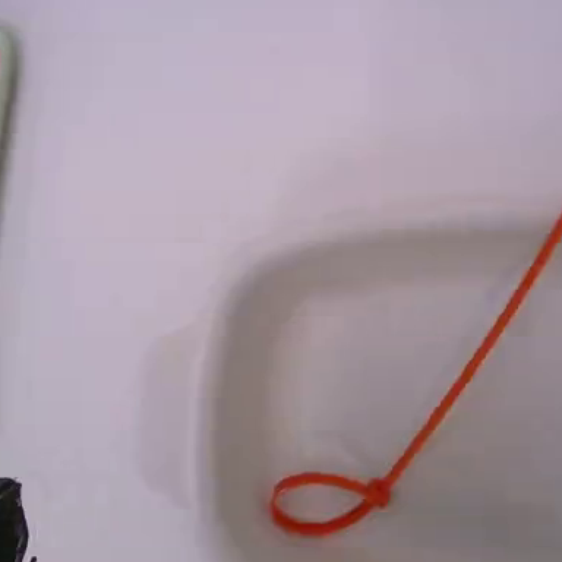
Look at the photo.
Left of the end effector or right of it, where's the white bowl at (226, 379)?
left
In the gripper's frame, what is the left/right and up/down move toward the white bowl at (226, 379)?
Left: 1.1 in and down: 1.9 in.
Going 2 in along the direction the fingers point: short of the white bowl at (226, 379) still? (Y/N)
Y.
